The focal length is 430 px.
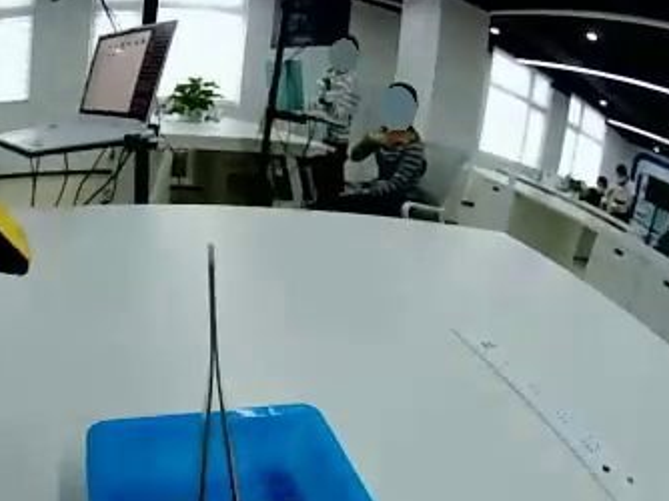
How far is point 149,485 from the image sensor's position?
0.18 meters

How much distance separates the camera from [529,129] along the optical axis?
5.35m

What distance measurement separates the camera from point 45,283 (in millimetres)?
370

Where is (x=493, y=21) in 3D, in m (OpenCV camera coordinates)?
(2.074, -2.768, 4.328)

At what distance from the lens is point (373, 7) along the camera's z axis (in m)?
4.42

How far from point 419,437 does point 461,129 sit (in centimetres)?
445.2

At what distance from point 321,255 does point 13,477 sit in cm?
49.0

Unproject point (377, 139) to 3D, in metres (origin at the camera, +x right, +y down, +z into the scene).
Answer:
(0.259, -0.617, 2.310)

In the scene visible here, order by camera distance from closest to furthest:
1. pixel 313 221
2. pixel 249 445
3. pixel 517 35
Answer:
pixel 249 445, pixel 313 221, pixel 517 35

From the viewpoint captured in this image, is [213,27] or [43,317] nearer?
[43,317]

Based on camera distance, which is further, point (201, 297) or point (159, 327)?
point (201, 297)

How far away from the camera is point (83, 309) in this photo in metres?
0.34

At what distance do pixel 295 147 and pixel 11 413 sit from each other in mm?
2170

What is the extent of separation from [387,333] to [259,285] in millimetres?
154

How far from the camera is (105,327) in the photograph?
32.4 cm

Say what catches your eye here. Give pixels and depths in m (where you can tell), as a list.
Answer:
- container (271,473): 0.215 m
- tweezers (215,375)

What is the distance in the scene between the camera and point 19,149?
0.58 metres

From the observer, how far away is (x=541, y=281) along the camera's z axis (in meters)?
0.78
